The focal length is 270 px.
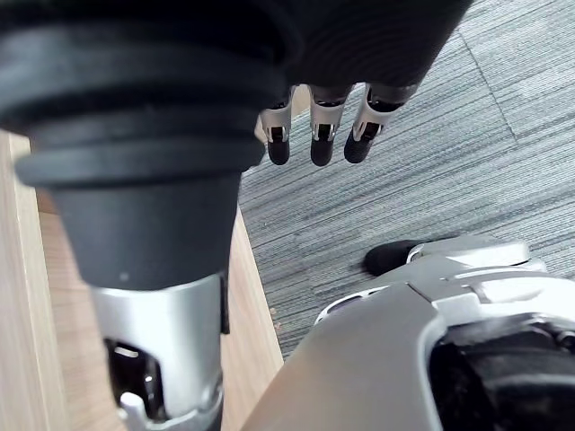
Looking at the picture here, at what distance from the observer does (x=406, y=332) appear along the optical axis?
107 mm

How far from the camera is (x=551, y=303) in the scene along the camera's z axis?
0.11 m

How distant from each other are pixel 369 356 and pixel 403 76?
100mm

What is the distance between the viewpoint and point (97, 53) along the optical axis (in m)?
0.04

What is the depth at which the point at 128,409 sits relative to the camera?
6.9cm

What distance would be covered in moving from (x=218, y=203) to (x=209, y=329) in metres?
0.04

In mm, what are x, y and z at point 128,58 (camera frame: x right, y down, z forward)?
(-24, -27, 43)

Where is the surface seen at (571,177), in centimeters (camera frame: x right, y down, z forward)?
(54.9, -9.0, 49.6)

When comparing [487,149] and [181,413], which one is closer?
[181,413]

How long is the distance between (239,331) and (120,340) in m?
0.57

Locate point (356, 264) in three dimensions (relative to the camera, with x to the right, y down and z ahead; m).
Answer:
(0.171, 0.088, 0.605)

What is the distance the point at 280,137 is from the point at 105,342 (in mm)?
134

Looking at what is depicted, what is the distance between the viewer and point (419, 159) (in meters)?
0.60

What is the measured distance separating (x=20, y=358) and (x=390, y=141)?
2.255 ft

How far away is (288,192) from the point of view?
68.3cm

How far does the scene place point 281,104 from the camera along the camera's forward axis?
0.13m

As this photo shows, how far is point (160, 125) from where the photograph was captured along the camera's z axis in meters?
0.05

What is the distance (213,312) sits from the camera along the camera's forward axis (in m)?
0.07

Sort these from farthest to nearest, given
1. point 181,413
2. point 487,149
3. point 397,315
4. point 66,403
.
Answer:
point 487,149, point 66,403, point 397,315, point 181,413

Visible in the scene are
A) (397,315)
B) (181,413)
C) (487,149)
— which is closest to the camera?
(181,413)

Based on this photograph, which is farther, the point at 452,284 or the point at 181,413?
the point at 452,284

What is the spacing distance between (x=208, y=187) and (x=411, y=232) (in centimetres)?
59.8

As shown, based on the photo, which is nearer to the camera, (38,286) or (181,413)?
(181,413)
